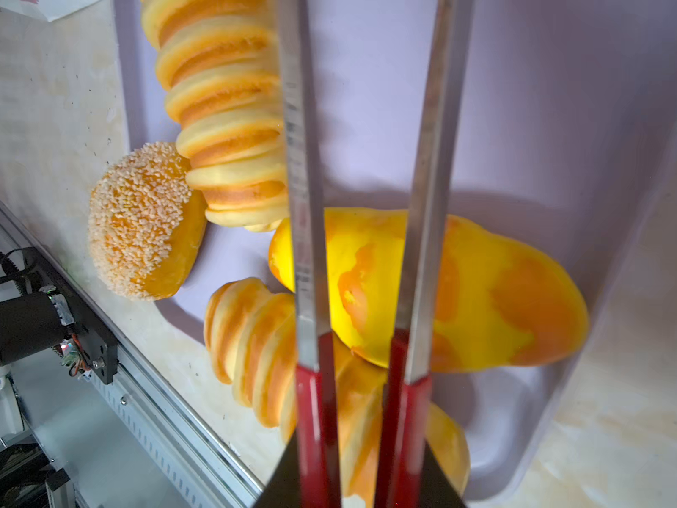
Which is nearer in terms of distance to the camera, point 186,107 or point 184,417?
point 186,107

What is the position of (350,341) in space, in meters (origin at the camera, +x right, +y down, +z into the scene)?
(0.005, 0.032, 0.111)

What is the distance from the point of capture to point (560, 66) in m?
0.086

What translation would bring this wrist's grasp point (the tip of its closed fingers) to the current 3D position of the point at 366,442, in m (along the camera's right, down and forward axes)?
(0.006, 0.017, 0.011)

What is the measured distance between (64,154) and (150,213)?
0.225 m

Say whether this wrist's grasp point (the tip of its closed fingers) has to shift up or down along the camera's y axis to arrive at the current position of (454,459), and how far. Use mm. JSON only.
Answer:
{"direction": "down", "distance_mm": 21}

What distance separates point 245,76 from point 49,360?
606 millimetres

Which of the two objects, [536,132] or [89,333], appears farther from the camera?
[89,333]

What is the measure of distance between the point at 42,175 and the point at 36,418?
1.892 ft

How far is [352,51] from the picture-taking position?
4.68 inches

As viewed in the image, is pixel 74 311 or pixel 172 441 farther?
pixel 74 311

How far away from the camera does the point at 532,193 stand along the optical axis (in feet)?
0.320

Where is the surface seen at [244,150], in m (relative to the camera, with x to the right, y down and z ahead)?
(-0.037, -0.039, 0.116)

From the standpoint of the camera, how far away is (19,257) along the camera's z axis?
0.405 meters

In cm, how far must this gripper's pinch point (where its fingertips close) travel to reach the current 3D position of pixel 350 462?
2.7

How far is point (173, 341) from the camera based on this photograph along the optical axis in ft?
0.883

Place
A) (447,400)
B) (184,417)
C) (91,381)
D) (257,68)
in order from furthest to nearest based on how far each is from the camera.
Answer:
1. (91,381)
2. (184,417)
3. (447,400)
4. (257,68)

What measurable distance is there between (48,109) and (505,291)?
0.404 meters

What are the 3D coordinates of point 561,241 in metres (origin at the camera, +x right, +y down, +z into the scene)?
(0.080, -0.004, 0.096)

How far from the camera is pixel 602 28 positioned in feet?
0.258

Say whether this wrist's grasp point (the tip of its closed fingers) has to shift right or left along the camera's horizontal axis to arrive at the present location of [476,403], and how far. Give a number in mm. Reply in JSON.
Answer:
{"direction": "right", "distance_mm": 59}

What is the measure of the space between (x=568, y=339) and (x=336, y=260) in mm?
76

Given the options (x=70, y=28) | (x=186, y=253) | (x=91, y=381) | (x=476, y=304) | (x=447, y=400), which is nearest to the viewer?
(x=476, y=304)

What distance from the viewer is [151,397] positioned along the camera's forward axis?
32.0cm

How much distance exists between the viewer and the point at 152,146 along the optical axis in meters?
0.166

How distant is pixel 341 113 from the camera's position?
0.128 metres

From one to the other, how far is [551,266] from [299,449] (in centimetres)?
8.3
